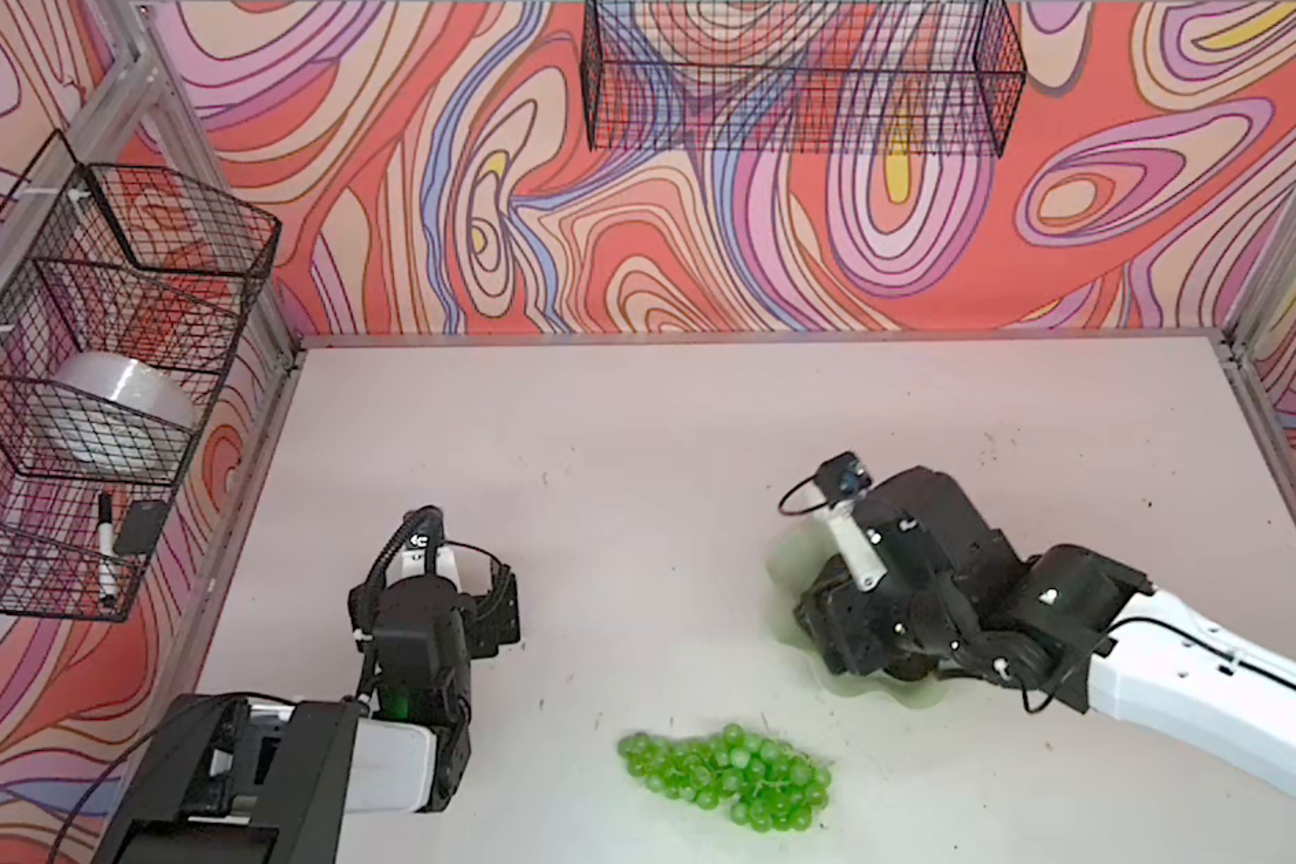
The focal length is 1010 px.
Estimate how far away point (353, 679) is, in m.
0.753
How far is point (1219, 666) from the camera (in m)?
0.507
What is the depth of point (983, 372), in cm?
121.8
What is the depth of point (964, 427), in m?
1.153
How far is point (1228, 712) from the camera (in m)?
0.493
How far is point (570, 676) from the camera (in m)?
0.954
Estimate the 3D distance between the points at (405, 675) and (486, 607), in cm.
10.6
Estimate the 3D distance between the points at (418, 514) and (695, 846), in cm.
37.1
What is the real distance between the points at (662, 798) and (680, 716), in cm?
7.9
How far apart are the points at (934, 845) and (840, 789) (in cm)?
9.0
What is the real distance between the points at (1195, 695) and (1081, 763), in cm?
44.9
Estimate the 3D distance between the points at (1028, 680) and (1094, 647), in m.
0.040
